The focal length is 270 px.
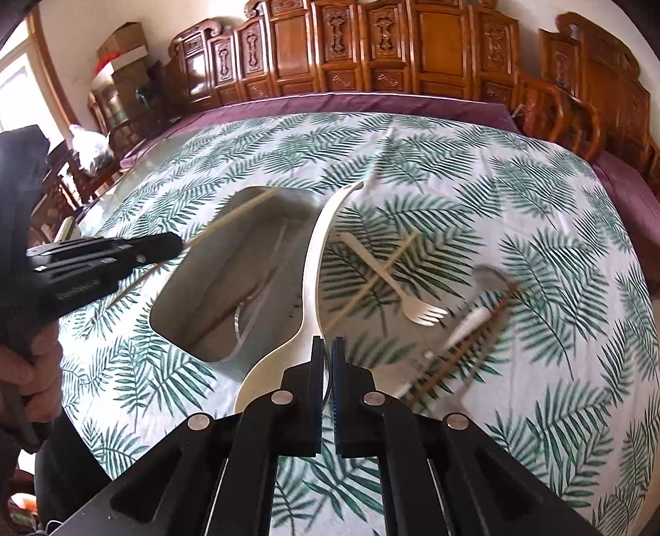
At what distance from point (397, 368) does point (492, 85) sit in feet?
3.943

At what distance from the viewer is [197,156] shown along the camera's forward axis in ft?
1.856

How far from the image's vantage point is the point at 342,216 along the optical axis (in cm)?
33.2

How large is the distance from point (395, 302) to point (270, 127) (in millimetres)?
547

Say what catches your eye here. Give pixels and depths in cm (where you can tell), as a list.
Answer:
- plastic fork [416, 309]: 23.9 cm
- white plastic spoon [318, 257]
- fern-print tablecloth [523, 212]: 29.6 cm
- tray [225, 291]: 28.8 cm
- chopstick [371, 281]: 26.3 cm

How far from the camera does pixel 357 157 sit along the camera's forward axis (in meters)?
0.419

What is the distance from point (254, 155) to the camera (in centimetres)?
49.2

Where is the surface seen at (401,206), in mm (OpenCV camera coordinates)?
(92, -80, 330)

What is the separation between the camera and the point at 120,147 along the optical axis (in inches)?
46.52

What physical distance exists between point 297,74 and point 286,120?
77.2 centimetres

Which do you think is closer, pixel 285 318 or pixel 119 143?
pixel 285 318

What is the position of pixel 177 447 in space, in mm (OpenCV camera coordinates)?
(-42, 49, 52)

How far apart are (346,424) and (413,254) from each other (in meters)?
0.236

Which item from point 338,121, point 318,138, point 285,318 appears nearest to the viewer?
point 285,318

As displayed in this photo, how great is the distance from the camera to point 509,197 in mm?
317

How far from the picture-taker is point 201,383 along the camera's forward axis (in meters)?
0.224

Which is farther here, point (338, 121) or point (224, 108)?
point (224, 108)

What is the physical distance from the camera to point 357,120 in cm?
52.3
